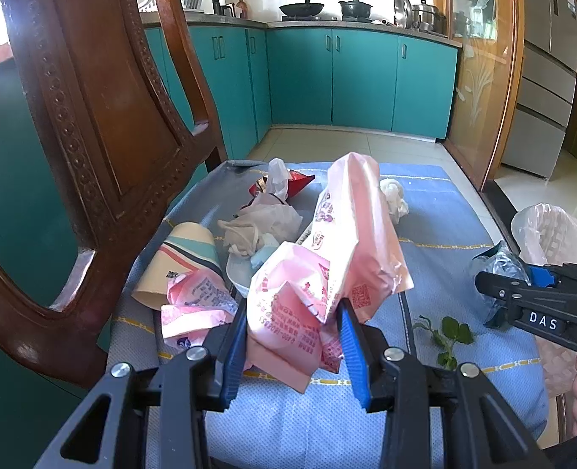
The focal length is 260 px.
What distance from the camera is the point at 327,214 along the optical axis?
142 millimetres

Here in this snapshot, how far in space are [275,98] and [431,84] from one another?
1.088m

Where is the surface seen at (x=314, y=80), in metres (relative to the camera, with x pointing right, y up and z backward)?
(0.169, 1.026, -1.504)

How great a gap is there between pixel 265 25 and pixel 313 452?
187.1 cm

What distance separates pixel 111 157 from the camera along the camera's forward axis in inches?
7.15

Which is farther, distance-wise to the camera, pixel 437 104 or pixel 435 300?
pixel 437 104

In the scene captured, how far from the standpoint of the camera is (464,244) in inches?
10.48

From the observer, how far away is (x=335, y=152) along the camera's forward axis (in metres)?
1.462

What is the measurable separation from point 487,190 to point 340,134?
1038mm

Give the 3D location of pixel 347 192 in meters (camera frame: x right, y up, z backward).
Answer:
(0.030, 0.022, -0.131)

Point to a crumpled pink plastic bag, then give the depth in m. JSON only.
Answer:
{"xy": [347, 239], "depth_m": 0.118}

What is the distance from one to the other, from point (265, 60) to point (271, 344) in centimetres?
174.8

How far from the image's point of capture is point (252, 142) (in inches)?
56.37

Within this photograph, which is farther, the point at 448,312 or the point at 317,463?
the point at 448,312

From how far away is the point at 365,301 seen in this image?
0.118 m

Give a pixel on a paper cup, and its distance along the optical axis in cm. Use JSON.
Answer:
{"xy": [181, 260], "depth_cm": 23.4}

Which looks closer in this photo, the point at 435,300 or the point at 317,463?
the point at 317,463

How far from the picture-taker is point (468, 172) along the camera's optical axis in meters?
1.259

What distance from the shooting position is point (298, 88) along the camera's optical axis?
1.559 metres
